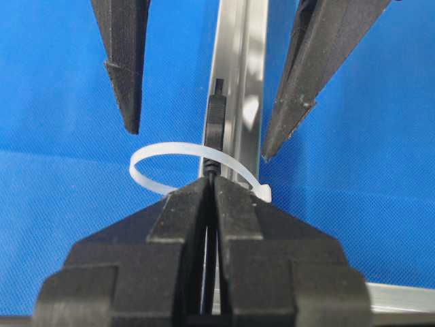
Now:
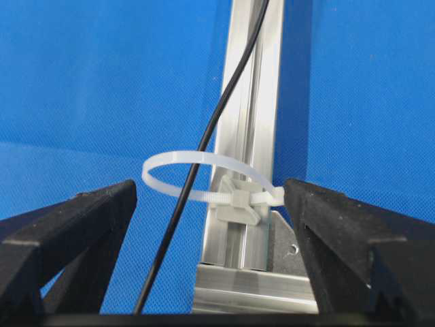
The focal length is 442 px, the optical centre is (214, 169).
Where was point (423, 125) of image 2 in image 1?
[405, 129]
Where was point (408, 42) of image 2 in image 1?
[387, 53]
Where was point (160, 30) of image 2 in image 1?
[148, 43]
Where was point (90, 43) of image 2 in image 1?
[80, 54]
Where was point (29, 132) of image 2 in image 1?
[18, 139]
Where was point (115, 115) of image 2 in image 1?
[103, 122]
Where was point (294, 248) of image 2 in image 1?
hidden
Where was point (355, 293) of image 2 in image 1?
on the gripper
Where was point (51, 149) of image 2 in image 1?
[40, 155]
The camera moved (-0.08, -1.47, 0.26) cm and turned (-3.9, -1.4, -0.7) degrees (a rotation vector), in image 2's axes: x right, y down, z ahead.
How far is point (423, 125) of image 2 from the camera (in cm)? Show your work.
Same point in image 1: (405, 129)
Lens distortion: small
With the camera's turn undone = (405, 129) rotated by (3.9, 1.4, 0.7) degrees = (420, 100)
Shift in y = 100 − 125 = -25 px
Pixels from centre = 100 − 169 = -69 px
Depth = (focal length × move down − pixels from centre × move ahead) / shift = (442 × (-1.47) − (-69) × 0.26) / (-25) = (-649.74 − (-17.94)) / (-25) = -631.8 / (-25) = 25.3 cm
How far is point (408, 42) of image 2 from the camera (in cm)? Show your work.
Same point in image 1: (387, 53)
Lens distortion: small
With the camera's turn undone = (387, 53) rotated by (3.9, 1.4, 0.7) degrees = (405, 21)
Shift in y = 21 − 42 = -21 px
Pixels from centre = 21 − 169 = -148 px
Depth = (focal length × move down − pixels from centre × move ahead) / shift = (442 × (-1.47) − (-148) × 0.26) / (-21) = (-649.74 − (-38.48)) / (-21) = -611.26 / (-21) = 29.1 cm
